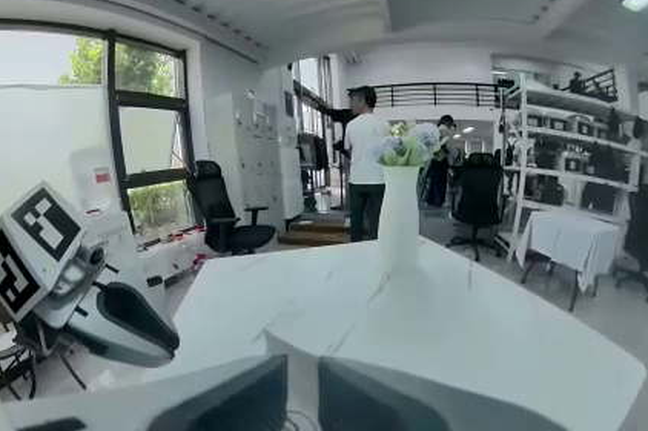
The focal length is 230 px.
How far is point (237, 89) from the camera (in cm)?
267.6
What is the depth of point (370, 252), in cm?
64.1
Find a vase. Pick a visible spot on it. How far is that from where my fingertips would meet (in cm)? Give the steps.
Where the fingertips would meet: pixel (293, 354), depth ≈ 10.7 cm
Vase: pixel (398, 236), depth ≈ 47.7 cm
Forward = object depth − fingertip depth = 47.7 − 10.7 = 37.0 cm
Right of the fingertips ≈ 20.3 cm
Down from the fingertips ≈ -7.3 cm
Total distance = √(forward² + right² + down²) = √(37.0² + 20.3² + (-7.3)²) = 42.8 cm
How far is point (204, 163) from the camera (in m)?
1.940
